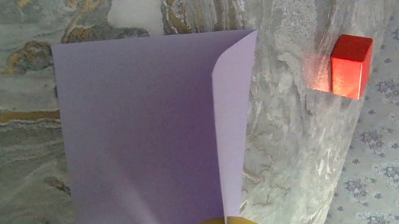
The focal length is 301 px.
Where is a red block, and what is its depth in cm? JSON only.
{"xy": [351, 65], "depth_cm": 27.4}
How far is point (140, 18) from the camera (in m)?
0.088
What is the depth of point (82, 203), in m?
0.089
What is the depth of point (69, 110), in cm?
7.7
